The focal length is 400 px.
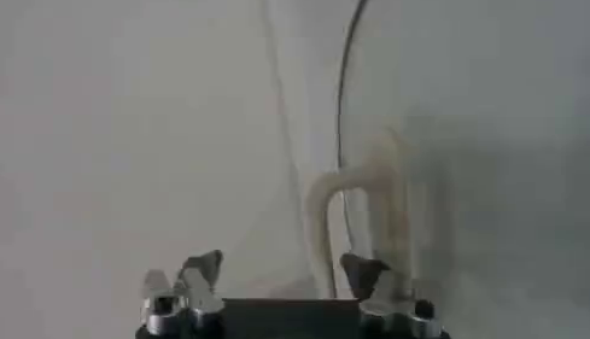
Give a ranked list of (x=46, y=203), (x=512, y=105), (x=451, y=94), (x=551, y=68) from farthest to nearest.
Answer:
(x=46, y=203)
(x=451, y=94)
(x=512, y=105)
(x=551, y=68)

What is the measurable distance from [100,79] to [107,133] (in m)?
0.076

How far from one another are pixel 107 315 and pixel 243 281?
8.24 inches

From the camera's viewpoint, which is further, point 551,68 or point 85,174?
point 85,174

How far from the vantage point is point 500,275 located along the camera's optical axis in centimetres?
19.3

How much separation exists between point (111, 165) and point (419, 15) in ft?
1.568

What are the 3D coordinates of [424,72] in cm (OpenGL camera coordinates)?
(6.7, 5.0, -21.2)

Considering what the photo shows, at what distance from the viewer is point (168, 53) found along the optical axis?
0.540m

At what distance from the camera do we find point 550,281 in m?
0.164

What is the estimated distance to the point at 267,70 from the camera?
22.32 inches

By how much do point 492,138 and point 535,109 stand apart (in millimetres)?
26

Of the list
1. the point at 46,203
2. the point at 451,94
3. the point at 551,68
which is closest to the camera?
the point at 551,68

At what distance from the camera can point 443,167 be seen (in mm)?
216

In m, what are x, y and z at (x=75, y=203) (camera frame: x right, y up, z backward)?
(-0.315, -0.049, -0.547)

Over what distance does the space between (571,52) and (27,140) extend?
602 millimetres

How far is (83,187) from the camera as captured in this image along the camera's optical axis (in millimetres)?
546

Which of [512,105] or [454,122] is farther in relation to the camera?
[454,122]

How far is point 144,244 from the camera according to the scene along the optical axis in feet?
1.881

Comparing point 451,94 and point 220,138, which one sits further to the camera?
point 220,138

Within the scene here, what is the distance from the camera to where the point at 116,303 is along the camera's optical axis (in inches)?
22.81

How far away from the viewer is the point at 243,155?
579 millimetres

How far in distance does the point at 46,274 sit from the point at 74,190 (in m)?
0.134

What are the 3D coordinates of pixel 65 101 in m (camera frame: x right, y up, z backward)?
(-0.317, 0.093, -0.524)
